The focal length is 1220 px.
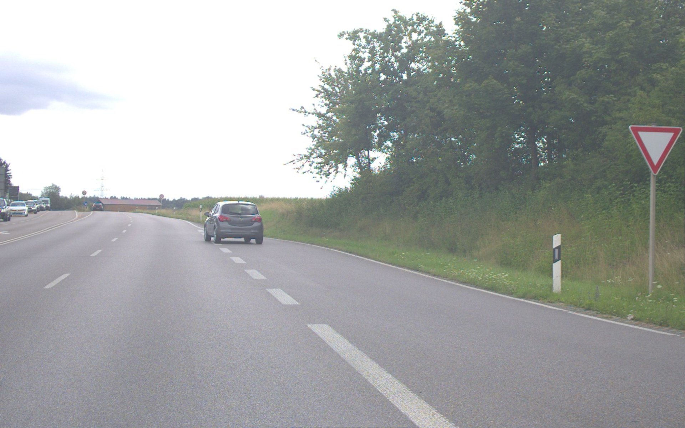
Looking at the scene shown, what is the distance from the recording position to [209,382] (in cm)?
1036

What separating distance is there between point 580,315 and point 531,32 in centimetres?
2543

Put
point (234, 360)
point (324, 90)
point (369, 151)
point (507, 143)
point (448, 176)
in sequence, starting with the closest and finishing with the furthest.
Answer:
point (234, 360)
point (507, 143)
point (448, 176)
point (369, 151)
point (324, 90)

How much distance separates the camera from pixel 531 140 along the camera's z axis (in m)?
49.1

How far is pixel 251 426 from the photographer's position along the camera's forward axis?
832cm

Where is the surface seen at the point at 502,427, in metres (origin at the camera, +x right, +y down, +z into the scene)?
(1.10, 1.47, 8.32)

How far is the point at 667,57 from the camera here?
38.8 metres

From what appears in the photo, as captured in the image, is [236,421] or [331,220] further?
[331,220]

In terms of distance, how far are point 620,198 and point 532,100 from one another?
11247 millimetres

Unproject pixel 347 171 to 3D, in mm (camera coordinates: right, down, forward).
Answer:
(374, -1932, 61828)

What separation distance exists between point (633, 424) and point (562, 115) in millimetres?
33143

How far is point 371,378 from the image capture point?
1050 cm

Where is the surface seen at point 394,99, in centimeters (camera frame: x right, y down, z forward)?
(230, -466, 5192)

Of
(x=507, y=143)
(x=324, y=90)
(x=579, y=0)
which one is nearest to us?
(x=579, y=0)

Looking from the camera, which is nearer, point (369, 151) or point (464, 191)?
point (464, 191)

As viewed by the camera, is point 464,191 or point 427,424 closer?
point 427,424

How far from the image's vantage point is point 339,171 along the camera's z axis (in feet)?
202

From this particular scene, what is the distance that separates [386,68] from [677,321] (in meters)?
39.5

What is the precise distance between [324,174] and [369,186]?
6.18m

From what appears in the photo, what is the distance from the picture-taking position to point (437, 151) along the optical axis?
50.3 meters

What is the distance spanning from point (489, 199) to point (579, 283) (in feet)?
69.6

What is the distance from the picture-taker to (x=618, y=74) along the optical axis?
1546 inches

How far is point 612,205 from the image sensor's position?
112 ft
